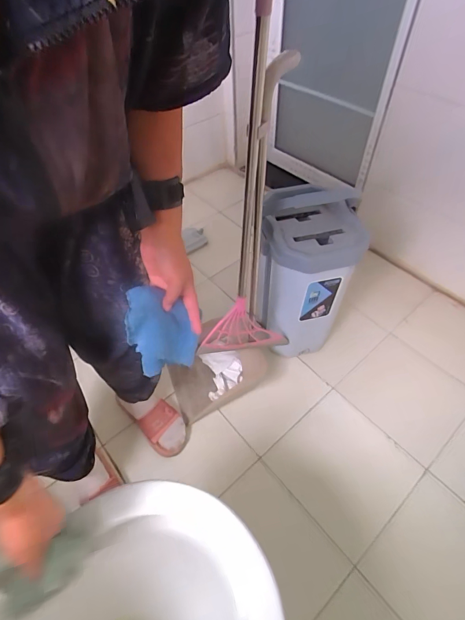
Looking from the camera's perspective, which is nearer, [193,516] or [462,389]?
[193,516]

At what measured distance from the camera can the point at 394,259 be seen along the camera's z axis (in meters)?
1.23

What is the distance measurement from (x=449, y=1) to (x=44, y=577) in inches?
54.06

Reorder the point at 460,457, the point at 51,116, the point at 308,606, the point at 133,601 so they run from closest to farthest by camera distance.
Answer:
the point at 51,116 < the point at 133,601 < the point at 308,606 < the point at 460,457

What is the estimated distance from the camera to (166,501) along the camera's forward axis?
507 millimetres

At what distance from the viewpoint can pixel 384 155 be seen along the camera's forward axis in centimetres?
110.8

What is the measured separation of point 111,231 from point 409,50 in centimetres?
101.3

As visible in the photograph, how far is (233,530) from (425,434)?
2.226 ft

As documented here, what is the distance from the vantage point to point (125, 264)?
567mm

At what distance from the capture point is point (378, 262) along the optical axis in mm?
1282

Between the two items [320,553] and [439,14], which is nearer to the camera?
[320,553]

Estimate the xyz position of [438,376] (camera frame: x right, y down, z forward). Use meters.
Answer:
(0.576, 0.185, 0.954)

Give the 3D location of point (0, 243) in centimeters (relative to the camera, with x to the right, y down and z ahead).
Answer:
(-27.3, -7.9, 40.2)

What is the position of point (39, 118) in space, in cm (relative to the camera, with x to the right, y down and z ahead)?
(-11.5, -11.4, 20.2)

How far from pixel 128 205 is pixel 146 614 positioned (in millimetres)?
627

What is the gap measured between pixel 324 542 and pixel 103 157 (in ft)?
2.86

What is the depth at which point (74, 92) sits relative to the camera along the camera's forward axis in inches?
7.89

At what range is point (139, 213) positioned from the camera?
0.41m

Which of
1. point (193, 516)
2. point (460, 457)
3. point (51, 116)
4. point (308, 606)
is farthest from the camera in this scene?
point (460, 457)

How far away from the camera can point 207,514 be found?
0.49m

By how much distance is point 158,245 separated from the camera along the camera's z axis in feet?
1.54

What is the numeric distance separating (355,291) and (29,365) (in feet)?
3.72
